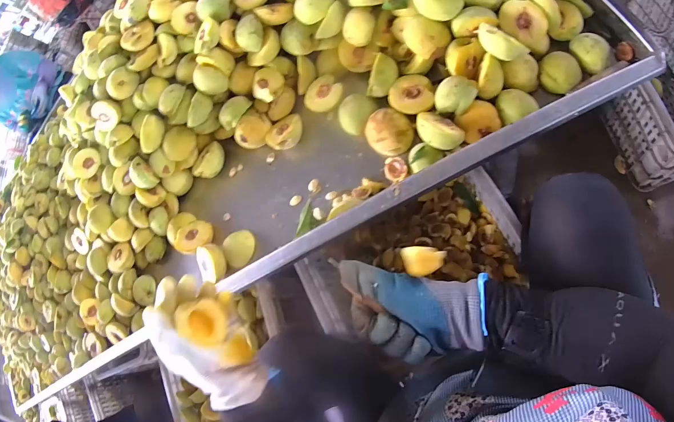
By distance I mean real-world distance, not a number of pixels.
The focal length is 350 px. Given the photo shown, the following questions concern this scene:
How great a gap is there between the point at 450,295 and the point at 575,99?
0.259m

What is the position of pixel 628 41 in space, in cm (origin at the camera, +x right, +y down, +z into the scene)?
(39.9, -25.3, 31.3)

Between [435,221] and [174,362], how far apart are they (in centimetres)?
48.8

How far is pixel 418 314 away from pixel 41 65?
1851 millimetres

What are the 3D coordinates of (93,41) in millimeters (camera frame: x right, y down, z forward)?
(-505, -381, 546)

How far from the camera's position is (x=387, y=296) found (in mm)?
309

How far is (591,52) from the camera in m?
0.325

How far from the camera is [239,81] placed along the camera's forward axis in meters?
0.505

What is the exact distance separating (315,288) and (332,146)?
24.8 cm

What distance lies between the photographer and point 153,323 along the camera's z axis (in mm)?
307

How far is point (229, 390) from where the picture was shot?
29.6 cm

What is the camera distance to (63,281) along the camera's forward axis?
684mm

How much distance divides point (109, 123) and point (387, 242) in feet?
1.829

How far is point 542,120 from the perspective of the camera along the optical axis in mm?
323

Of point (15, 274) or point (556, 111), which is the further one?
point (15, 274)

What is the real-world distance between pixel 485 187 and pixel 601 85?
0.252 metres

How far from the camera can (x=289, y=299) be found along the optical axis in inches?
27.90

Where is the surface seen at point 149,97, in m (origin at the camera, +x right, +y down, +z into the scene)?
(-0.312, -0.201, 0.509)

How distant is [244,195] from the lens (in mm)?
530
